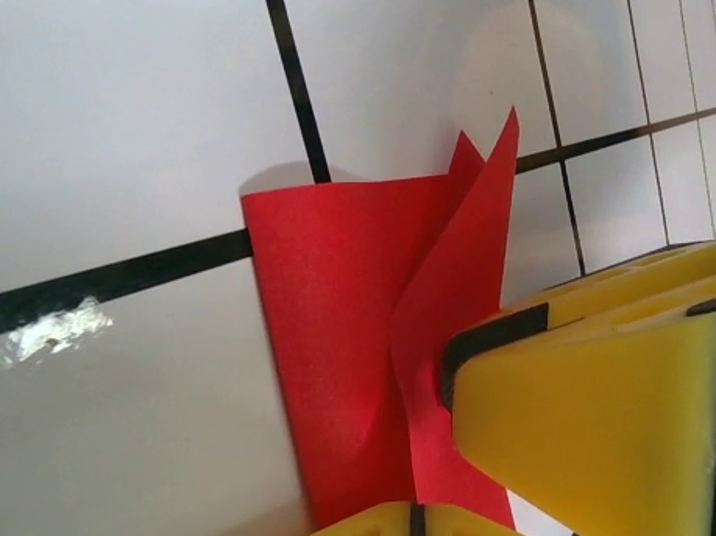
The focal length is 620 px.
(1) Could you tell me how far apart point (72, 8) and point (109, 413) really are?
(A) 46 mm
(B) 389 mm
(C) 94 mm
(D) 191 mm
Solution: A
(2) Roughly how far is point (481, 466) from point (648, 246) in the actual scene?
(A) 175 mm
(B) 421 mm
(C) 272 mm
Solution: A
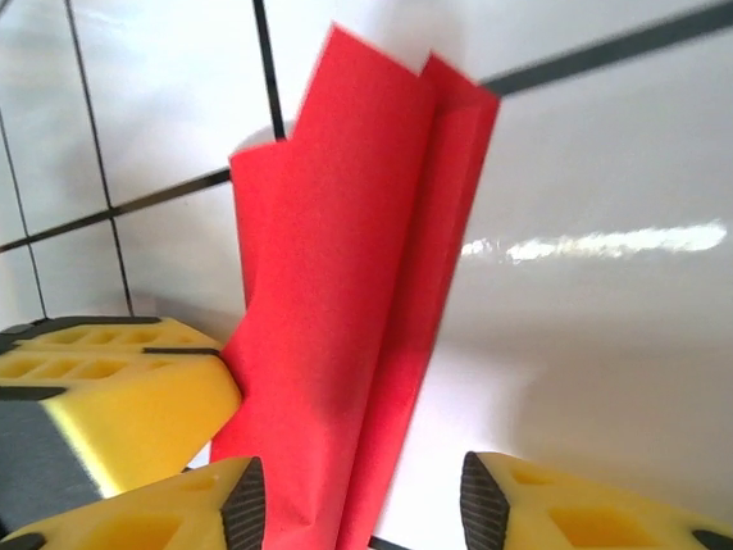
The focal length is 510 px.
(3) Could you tell me how far apart point (78, 541) and point (496, 462) really are?
(A) 118 mm
(B) 61 mm
Solution: B
(4) Roughly how far is point (4, 95) from point (693, 35) in the actual scene?
(A) 474 mm
(B) 165 mm
(C) 279 mm
Solution: C
